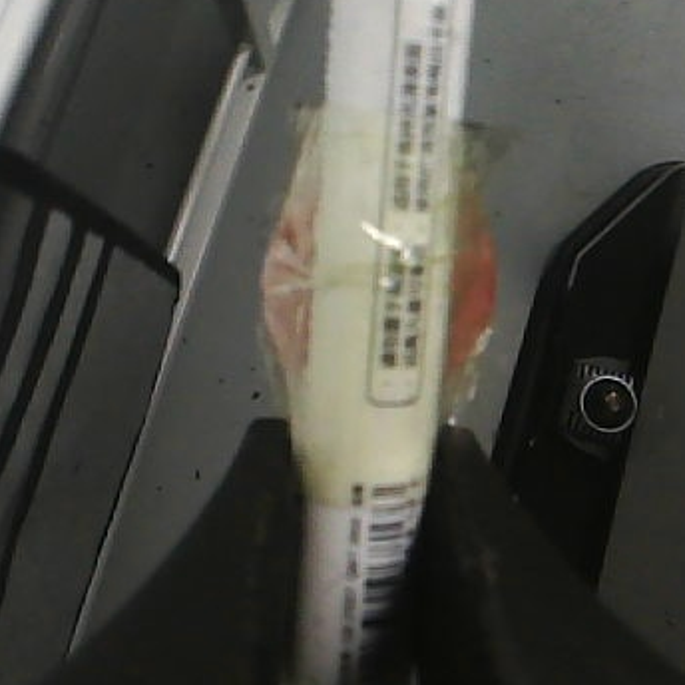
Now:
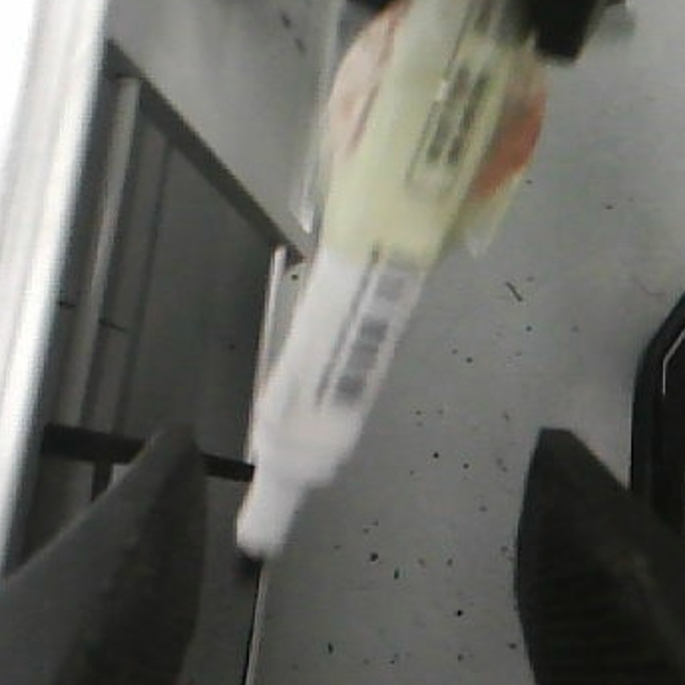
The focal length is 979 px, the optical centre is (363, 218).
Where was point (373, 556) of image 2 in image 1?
[255, 395]
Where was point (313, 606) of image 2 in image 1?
[189, 425]
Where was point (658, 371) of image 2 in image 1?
[568, 265]
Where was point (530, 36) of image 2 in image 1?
moved
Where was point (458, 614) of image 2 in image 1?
hidden
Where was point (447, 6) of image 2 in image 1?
moved
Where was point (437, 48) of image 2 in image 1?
moved
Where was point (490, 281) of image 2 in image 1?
hidden
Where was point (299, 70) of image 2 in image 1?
out of view
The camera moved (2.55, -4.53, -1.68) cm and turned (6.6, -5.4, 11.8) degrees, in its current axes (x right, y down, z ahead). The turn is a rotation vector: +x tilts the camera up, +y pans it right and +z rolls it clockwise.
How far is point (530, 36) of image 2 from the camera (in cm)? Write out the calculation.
In image 1: it moved, so can't triangulate
Depth ≈ 10.8 cm
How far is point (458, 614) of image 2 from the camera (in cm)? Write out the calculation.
In image 1: hidden, so can't triangulate
Depth ≈ 98.2 cm
